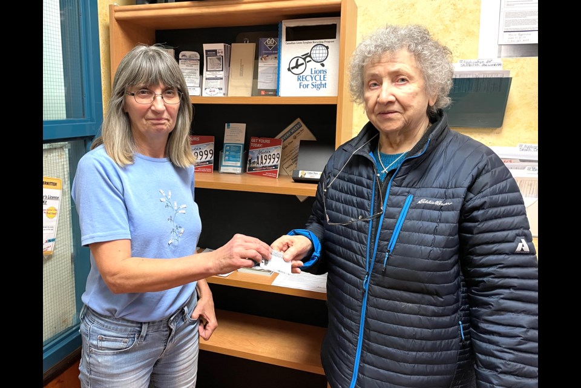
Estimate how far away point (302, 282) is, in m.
2.029
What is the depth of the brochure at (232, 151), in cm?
224.0
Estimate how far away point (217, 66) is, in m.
2.094
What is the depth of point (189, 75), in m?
2.148
